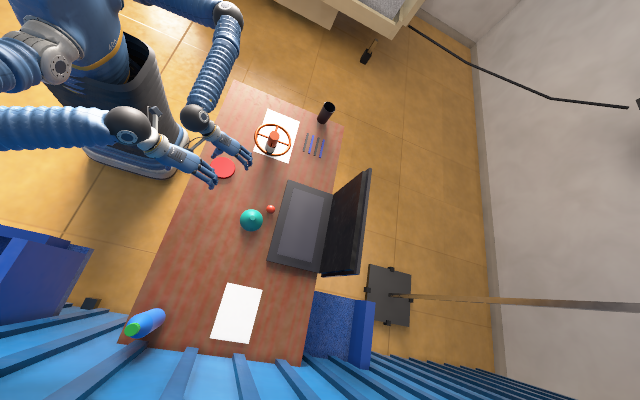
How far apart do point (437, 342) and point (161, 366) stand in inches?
88.39

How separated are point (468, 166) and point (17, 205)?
407.3 centimetres

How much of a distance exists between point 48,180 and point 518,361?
3.86 m

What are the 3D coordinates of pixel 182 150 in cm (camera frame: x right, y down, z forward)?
(-37.4, -13.4, 67.5)

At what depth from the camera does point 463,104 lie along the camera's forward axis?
3536 mm

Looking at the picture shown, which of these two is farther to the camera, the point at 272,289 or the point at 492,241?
the point at 492,241

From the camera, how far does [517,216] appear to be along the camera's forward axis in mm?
2589

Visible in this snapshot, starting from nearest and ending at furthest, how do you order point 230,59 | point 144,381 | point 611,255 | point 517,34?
1. point 144,381
2. point 230,59
3. point 611,255
4. point 517,34

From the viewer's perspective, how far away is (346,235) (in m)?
1.07

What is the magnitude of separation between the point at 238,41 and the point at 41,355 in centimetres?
112.0

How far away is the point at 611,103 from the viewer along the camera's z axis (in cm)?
214.5

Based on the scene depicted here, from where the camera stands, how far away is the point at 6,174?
151.3 centimetres

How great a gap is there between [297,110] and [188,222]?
0.90 metres

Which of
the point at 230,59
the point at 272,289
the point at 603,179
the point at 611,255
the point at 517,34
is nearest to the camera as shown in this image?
the point at 230,59

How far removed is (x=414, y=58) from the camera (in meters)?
3.45

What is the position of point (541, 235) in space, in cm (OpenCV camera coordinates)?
(208.0, 33.3, 233.2)

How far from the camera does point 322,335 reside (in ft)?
4.68

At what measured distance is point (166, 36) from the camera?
2.19 meters

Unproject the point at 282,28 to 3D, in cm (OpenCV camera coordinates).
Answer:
(-41.1, -187.8, 271.9)

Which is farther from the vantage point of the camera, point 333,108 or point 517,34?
point 517,34

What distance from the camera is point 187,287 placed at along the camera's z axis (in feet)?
3.42

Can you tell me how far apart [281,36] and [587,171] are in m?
3.17
